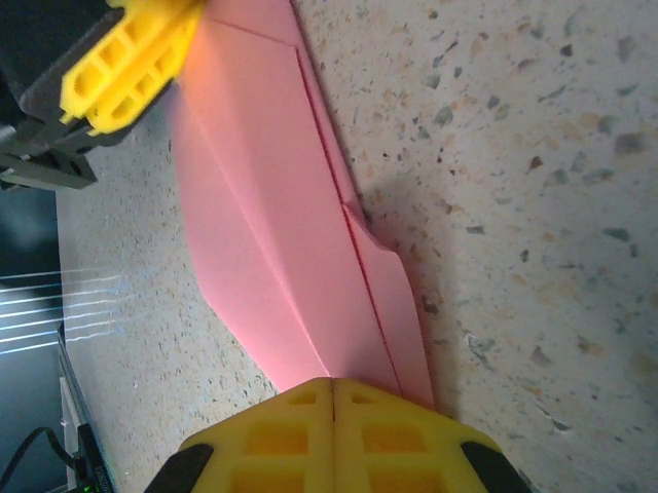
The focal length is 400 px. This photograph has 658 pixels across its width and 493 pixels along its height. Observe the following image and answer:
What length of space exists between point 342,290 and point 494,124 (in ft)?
0.158

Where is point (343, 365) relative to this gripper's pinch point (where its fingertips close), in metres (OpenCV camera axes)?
(0.002, -0.007, 0.004)

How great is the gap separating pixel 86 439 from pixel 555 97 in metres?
0.497

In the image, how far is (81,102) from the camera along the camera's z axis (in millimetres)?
131

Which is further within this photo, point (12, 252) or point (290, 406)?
point (12, 252)

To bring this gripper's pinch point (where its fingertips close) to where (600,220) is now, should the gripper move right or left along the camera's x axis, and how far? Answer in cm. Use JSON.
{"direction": "right", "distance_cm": 3.7}

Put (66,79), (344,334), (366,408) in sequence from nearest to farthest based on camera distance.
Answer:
(366,408)
(344,334)
(66,79)

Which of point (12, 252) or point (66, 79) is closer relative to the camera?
point (66, 79)

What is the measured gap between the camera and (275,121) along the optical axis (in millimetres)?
108

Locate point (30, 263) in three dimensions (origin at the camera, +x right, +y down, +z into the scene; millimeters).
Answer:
(-411, 18, 545)

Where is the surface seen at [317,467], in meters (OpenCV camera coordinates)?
(-0.002, 0.031, 0.058)

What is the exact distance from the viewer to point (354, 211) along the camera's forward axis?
93 mm

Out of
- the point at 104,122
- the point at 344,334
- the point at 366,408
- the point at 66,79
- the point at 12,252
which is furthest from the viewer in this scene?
the point at 12,252

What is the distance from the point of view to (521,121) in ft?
0.209

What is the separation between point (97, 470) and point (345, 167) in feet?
1.388

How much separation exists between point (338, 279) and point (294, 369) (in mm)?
33

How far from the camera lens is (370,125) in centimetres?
8.9

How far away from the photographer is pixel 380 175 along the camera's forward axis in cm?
8.8

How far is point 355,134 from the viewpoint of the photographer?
3.65 inches

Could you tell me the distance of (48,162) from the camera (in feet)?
0.525

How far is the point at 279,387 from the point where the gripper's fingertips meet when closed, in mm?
33

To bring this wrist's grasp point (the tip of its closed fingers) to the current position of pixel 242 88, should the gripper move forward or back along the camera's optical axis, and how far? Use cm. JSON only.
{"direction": "forward", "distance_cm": 2.3}

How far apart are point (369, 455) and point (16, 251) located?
0.637 m

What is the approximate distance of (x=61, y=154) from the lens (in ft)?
0.552

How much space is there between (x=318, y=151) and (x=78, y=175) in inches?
5.27

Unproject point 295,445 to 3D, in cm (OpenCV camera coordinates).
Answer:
(-0.6, 3.5, 7.2)
